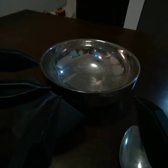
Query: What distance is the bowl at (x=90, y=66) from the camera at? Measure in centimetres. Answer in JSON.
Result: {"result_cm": 26.0}
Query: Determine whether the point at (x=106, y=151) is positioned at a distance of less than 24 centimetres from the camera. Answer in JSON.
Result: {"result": true}
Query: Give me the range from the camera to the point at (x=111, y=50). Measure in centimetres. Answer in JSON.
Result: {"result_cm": 26.6}
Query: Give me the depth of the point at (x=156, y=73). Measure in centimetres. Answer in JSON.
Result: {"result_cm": 31.1}
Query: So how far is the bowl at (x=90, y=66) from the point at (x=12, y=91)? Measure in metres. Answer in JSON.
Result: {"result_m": 0.158}
